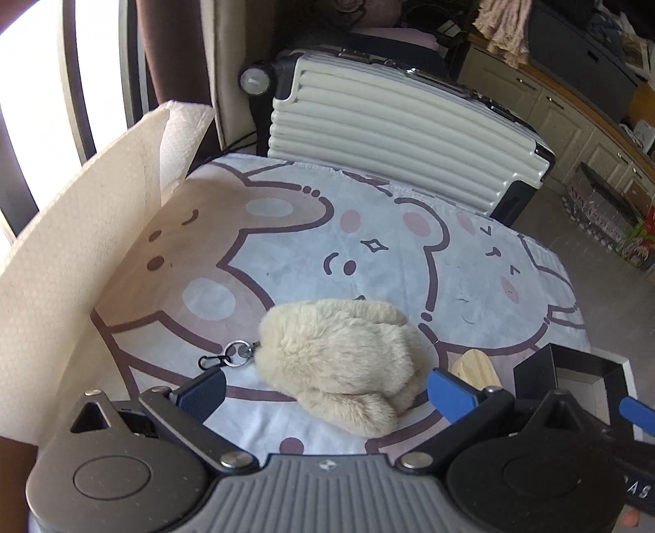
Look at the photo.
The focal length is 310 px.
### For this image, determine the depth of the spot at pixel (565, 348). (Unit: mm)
Approximately 276 mm.

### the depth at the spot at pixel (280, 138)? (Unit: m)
Approximately 0.451 m.

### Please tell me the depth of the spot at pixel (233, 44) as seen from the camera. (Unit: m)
Approximately 0.303 m.

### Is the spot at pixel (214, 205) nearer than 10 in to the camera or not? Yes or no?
no

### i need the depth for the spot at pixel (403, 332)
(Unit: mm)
I'd say 254 mm.

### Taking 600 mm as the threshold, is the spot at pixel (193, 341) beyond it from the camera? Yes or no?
no

